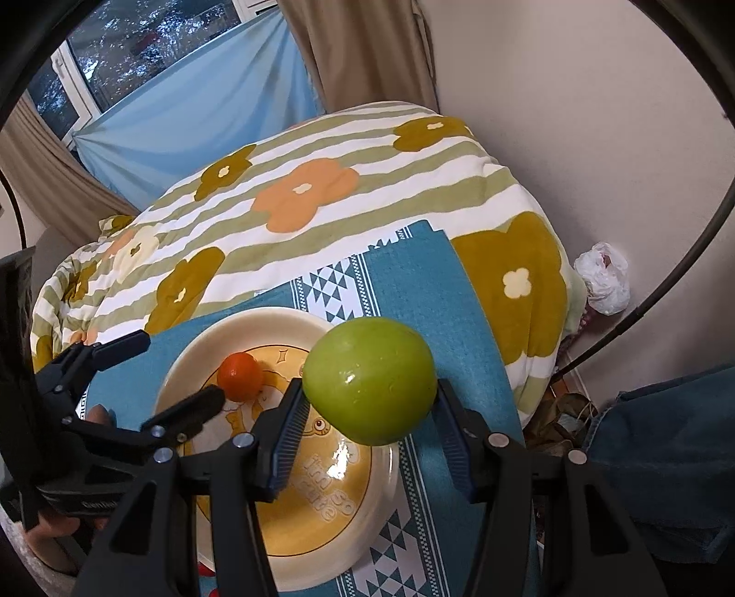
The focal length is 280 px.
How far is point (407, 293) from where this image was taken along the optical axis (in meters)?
0.21

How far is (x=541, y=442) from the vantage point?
0.51 m

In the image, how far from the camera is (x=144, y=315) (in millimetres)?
600

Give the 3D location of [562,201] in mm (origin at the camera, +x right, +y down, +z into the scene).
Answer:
(501, -292, 560)

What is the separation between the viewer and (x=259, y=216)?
0.63m

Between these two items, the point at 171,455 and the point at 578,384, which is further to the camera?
the point at 578,384

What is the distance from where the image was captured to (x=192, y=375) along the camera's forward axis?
0.658 feet

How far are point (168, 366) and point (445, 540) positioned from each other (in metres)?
0.29

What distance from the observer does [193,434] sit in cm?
10.9

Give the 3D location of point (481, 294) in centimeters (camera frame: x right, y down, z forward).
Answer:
(16.9, -3.0, 39.9)

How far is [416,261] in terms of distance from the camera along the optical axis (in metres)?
0.22

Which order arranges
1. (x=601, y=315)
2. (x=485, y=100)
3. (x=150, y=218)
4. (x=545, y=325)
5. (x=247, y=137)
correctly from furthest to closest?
1. (x=247, y=137)
2. (x=150, y=218)
3. (x=485, y=100)
4. (x=601, y=315)
5. (x=545, y=325)

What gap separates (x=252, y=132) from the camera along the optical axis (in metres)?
1.08

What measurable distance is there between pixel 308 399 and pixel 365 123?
932 millimetres

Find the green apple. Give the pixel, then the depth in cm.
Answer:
(370,378), 8.8 cm

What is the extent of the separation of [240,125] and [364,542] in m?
1.51

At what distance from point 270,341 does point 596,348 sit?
1.773 ft

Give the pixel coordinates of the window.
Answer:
(137, 41)

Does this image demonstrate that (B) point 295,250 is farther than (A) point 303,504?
Yes
